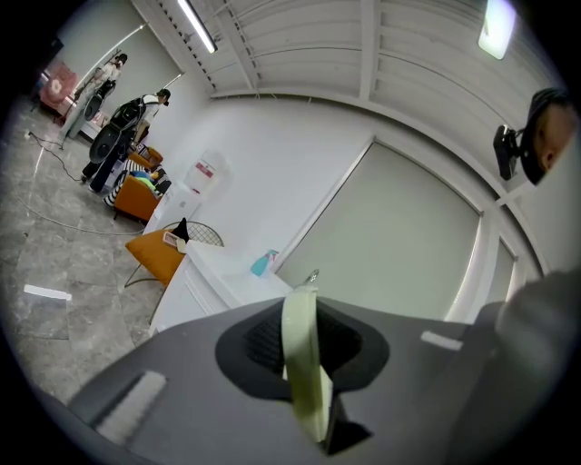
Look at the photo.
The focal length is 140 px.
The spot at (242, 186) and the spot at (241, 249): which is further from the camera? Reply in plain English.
Comparing the spot at (241, 249) and the spot at (242, 186), the more distant object is the spot at (242, 186).

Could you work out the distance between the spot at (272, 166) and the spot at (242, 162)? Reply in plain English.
The estimated distance from the spot at (242, 162) to the spot at (272, 166) is 0.39m.

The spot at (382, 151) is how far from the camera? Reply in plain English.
From the lens, the spot at (382, 151) is about 1.21m away.

